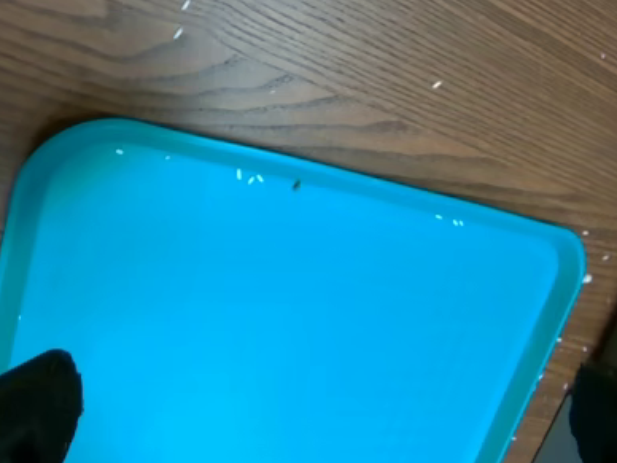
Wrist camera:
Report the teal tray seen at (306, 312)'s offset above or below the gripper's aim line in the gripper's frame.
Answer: 14.8 centimetres down.
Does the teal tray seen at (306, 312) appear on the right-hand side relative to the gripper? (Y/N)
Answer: N
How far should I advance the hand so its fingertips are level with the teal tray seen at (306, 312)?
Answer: 20.3 centimetres.
